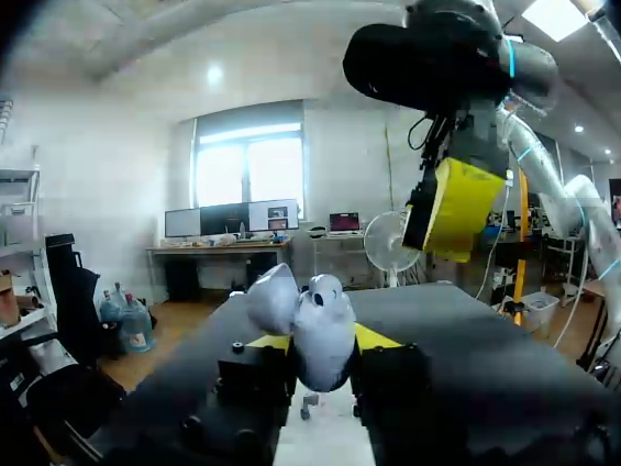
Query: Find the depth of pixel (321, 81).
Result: about 2.33 m
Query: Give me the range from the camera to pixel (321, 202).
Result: about 2.85 m
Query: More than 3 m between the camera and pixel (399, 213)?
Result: nope
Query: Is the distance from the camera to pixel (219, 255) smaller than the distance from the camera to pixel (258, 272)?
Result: nope
